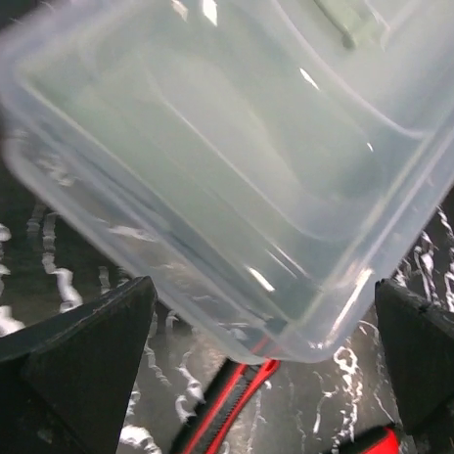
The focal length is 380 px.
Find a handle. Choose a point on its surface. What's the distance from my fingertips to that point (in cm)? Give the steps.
Where the fingertips would meet: at (261, 287), depth ≈ 14.9 cm
Handle: at (236, 382), depth ≈ 35.5 cm
Forward = object depth - fingertip depth = 35.5 - 14.9 = 20.6 cm
Right of the fingertips ≈ -2.6 cm
Down from the fingertips ≈ 11.5 cm
Straight-line distance = √(forward² + right² + down²) = √(20.6² + (-2.6)² + 11.5²) = 23.7 cm
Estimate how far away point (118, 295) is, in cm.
12.0
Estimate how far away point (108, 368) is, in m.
0.11
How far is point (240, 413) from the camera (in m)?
0.36
